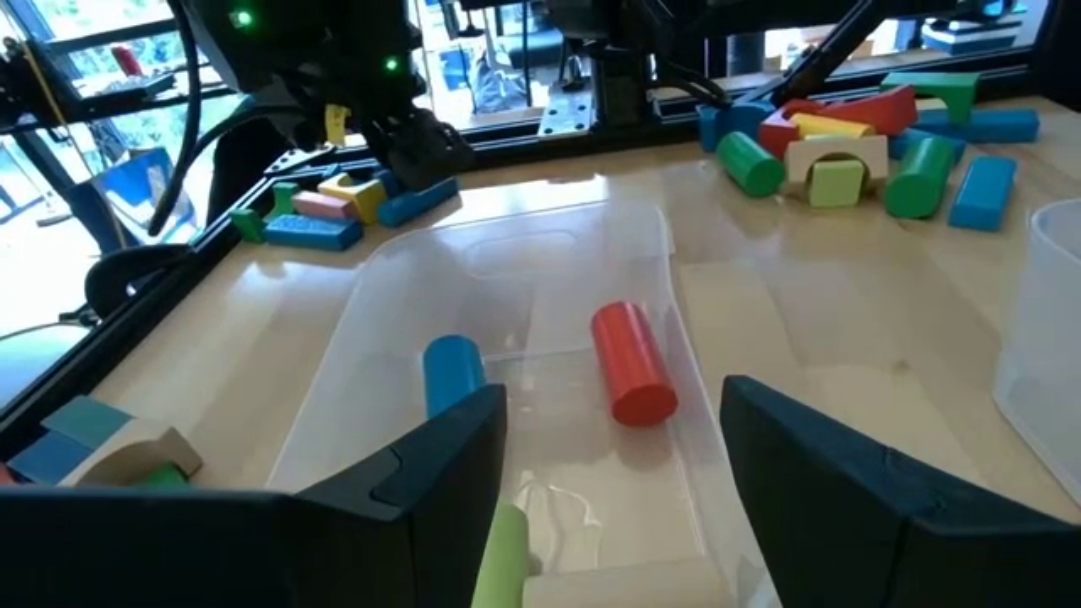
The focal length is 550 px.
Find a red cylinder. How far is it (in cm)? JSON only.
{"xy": [634, 365], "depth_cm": 24.2}
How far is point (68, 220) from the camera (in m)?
2.984
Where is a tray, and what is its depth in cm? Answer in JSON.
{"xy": [389, 338], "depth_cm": 34.4}
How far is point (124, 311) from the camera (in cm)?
39.9
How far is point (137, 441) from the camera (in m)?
0.262
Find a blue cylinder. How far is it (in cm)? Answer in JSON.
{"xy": [451, 367], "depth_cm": 26.1}
